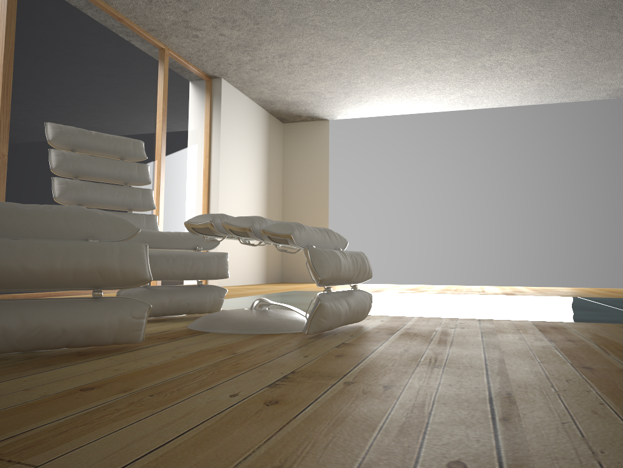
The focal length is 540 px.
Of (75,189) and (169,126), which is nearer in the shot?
(75,189)

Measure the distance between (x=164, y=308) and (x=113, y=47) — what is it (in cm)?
323

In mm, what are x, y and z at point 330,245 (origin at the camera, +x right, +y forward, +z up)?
(76, 2139, -111)

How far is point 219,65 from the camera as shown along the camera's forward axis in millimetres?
5981

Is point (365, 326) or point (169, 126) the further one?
point (169, 126)

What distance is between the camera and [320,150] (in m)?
8.15

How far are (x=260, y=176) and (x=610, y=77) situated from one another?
4.47 metres

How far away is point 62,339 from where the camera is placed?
138 cm

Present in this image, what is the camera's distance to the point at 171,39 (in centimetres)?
530

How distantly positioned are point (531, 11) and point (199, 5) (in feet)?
9.38

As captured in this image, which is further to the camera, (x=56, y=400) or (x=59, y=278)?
(x=59, y=278)

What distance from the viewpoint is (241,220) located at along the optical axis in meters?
1.91

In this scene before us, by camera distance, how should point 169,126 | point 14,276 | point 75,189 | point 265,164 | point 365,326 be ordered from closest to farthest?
point 14,276 → point 365,326 → point 75,189 → point 169,126 → point 265,164

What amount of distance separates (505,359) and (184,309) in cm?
146

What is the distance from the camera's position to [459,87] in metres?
6.64

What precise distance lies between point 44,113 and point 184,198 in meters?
2.03

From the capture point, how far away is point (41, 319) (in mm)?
1345

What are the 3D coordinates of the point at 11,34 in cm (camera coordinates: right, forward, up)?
(-203, 364, 124)

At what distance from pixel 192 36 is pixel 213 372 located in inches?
183

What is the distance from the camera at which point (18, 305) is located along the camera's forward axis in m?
1.34

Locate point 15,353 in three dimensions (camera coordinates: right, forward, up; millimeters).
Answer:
(-780, 1421, -358)

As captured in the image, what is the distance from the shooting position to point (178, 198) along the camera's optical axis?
18.6 feet

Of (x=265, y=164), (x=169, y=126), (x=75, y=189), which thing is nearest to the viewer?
(x=75, y=189)
